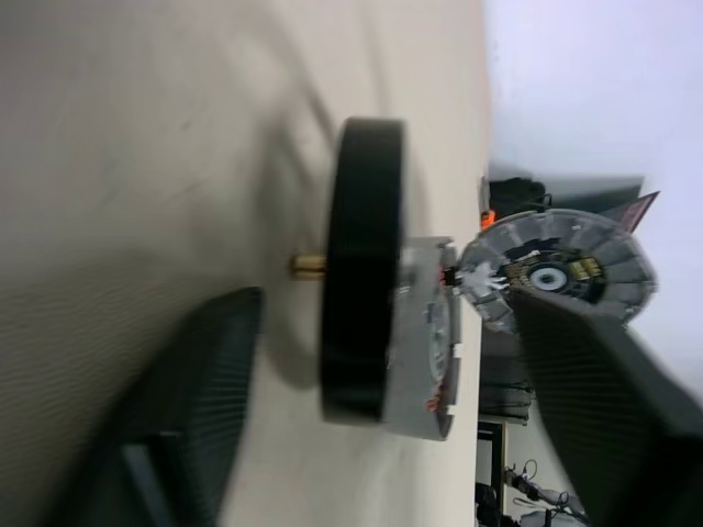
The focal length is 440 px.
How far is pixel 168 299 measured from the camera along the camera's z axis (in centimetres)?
8.0

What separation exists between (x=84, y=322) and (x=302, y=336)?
68mm

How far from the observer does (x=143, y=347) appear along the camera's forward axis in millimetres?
74

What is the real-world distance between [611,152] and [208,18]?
3.162 feet

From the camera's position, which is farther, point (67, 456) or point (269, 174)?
point (269, 174)

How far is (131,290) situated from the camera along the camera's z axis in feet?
0.238

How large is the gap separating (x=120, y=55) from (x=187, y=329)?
48 mm

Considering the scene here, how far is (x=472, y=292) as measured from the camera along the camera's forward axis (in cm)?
22.5

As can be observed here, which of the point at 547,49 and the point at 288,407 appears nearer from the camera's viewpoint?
the point at 288,407

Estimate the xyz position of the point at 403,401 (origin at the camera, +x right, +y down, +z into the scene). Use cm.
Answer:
(2.0, 5.1, 16.3)

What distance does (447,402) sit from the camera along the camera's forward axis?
0.658 feet

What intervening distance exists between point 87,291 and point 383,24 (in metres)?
0.178

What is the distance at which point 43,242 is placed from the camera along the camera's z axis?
59mm

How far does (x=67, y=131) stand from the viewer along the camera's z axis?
6.2 centimetres

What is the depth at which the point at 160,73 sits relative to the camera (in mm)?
78

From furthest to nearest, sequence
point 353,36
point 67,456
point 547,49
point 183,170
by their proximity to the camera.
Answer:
point 547,49 → point 353,36 → point 183,170 → point 67,456

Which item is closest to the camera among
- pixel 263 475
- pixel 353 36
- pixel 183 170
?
pixel 183 170

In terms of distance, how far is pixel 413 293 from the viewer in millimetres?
162

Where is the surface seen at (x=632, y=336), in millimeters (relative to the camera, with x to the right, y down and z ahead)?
(49, 12, 75)

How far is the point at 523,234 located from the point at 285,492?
14.4 cm

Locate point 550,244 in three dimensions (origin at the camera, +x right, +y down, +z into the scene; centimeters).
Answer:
(9.0, -0.9, 19.4)

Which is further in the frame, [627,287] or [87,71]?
[627,287]

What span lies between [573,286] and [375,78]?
5.26 inches
